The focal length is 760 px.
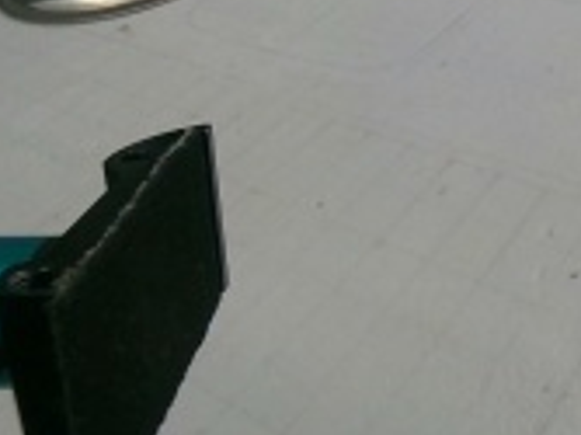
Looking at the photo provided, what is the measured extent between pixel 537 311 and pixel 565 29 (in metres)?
0.166

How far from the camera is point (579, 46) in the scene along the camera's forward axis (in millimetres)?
316

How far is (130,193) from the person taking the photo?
0.084m

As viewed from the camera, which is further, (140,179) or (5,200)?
(5,200)

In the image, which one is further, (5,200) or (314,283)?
(5,200)

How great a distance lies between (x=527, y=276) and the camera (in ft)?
0.753

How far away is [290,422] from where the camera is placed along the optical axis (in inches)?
8.42

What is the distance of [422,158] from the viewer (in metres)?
0.282

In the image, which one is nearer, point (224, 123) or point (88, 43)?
point (224, 123)

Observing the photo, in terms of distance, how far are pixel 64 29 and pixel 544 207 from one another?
0.950ft

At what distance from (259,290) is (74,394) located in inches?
7.08

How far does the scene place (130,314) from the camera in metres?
0.081

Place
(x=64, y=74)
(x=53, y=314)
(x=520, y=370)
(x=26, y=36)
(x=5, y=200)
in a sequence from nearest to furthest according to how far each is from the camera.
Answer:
(x=53, y=314) < (x=520, y=370) < (x=5, y=200) < (x=64, y=74) < (x=26, y=36)

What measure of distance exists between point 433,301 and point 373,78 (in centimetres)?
13.1

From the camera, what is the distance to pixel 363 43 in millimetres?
354

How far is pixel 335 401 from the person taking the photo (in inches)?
8.46

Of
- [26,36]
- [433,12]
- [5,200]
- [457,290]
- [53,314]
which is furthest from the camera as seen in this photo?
[26,36]

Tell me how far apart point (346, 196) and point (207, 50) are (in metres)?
0.142

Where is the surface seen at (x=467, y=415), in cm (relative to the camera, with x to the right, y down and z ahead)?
(4.7, 5.2, 20.1)

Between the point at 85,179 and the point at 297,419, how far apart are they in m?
0.150

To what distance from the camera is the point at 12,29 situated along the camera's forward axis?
0.439 metres

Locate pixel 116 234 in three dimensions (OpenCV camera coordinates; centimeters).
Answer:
(-1.6, 0.1, 7.9)

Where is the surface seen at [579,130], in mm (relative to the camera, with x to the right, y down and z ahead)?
(110, -33, 274)
